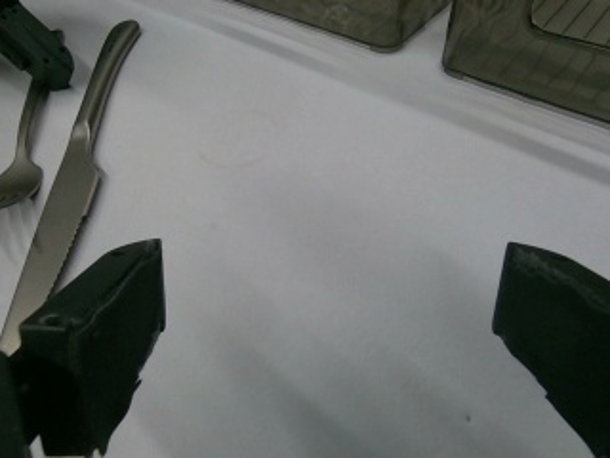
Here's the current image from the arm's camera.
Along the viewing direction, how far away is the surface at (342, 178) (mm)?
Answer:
~171 mm.
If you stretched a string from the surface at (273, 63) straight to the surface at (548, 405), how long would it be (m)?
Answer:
~0.193 m.
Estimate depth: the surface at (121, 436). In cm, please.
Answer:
~11.9 cm.
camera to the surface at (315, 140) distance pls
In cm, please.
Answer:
~18.5 cm.
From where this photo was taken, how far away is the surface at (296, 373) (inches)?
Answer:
~4.9 in.
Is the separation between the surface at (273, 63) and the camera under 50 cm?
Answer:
Yes.
